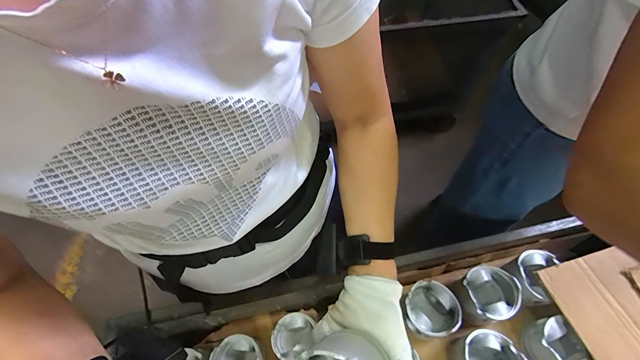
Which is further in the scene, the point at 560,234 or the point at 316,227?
the point at 560,234

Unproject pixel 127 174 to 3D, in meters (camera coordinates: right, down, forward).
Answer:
(-0.130, -0.004, 0.204)

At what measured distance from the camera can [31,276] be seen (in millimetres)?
321

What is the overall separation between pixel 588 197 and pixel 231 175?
26.8cm

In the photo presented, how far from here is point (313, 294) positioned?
2.031 ft

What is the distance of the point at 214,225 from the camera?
0.297 m

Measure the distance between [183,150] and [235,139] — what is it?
0.036 m

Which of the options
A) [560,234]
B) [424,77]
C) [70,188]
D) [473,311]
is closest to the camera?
[70,188]

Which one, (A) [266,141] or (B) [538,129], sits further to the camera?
(B) [538,129]

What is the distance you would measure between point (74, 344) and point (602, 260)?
2.519ft

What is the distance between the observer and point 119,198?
208mm

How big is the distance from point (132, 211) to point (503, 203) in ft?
2.004

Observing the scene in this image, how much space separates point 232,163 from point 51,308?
259 millimetres

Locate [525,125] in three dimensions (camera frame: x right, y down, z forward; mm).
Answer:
(318, -84, 463)

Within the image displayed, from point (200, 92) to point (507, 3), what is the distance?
48.57 inches

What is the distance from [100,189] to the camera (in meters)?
0.201

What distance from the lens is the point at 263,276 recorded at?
41.7 centimetres

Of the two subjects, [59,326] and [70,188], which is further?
[59,326]

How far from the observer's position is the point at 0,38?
0.417 feet

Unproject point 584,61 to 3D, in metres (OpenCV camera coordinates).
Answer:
(0.358, -0.161, 0.404)

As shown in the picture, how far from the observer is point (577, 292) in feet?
1.704

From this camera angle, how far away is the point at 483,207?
2.066 feet

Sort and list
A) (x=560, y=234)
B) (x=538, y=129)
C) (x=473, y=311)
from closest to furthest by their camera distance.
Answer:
(x=538, y=129) < (x=473, y=311) < (x=560, y=234)
